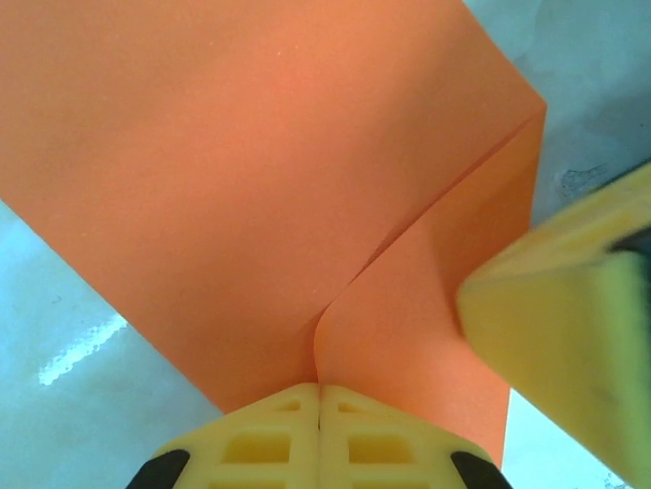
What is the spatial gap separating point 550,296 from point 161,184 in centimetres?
7.1

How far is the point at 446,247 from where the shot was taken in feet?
0.31

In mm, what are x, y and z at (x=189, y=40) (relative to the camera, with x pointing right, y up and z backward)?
(-26, 40, -82)

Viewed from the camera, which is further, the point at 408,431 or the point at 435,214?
the point at 435,214

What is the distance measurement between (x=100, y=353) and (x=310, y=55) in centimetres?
7.5

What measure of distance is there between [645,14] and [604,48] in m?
0.01

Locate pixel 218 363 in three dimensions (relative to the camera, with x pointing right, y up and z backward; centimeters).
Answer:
(-2.3, -2.6, -9.0)

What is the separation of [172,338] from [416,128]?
68 mm

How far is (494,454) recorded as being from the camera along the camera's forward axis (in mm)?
102

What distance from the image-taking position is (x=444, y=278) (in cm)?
9.5

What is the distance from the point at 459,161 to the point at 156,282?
0.07 m

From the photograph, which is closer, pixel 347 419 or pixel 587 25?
pixel 347 419

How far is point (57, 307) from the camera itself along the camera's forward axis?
0.272 ft

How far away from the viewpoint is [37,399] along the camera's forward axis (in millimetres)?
84

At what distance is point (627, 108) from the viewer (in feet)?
0.32

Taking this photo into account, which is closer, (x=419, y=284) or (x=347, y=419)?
(x=347, y=419)

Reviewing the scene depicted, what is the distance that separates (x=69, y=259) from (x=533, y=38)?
0.11 metres

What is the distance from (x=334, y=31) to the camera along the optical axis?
86 millimetres

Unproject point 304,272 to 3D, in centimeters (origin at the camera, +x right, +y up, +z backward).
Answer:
(-0.4, -0.6, -9.0)

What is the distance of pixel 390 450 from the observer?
72 millimetres

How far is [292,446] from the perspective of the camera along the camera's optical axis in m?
0.07
